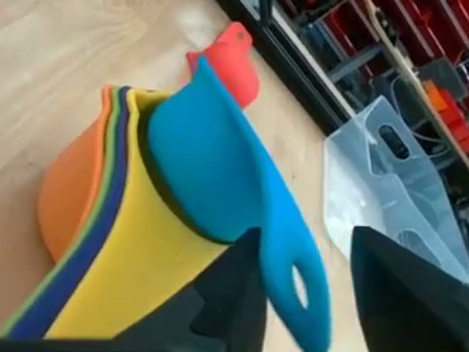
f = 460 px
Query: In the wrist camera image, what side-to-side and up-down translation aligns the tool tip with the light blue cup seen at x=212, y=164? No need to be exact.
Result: left: 3 centimetres, up: 1 centimetre
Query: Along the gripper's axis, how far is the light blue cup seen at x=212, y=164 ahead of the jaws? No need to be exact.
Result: 4 centimetres
